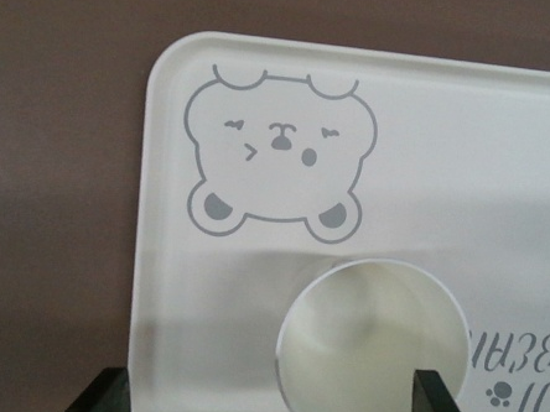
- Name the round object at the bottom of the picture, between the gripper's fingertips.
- a white cup
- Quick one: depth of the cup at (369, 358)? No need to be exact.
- 26 cm
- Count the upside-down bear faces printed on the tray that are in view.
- There is one bear face in view.
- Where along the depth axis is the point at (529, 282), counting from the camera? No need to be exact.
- 27 cm
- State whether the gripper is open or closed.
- open
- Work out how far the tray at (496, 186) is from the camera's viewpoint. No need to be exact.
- 27 cm
